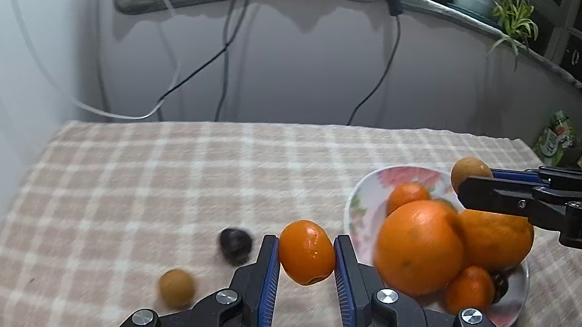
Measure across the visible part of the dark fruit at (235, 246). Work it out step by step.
Physical size ≈ 2.4 cm
Edges: (218, 246), (252, 246)
Size in the image = 252 − 218 = 34 px
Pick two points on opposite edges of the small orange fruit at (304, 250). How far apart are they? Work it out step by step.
Physical size ≈ 2.7 cm
Edges: (290, 222), (320, 281)
Size in the image = √((320 − 290)² + (281 − 222)²) = 66 px
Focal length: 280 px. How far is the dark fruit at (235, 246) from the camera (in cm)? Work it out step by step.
Depth = focal length × physical size / size in the image = 280 × 2.4 / 34 = 19.8 cm
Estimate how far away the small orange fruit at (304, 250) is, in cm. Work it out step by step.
Depth = focal length × physical size / size in the image = 280 × 2.7 / 66 = 11.5 cm
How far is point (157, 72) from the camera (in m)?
0.40
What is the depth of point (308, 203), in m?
0.25
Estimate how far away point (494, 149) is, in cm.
40.8
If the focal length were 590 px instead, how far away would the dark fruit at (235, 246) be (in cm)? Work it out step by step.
Depth = focal length × physical size / size in the image = 590 × 2.4 / 34 = 41.6 cm
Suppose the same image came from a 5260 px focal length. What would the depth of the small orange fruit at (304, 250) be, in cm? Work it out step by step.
Depth = focal length × physical size / size in the image = 5260 × 2.7 / 66 = 215.2 cm
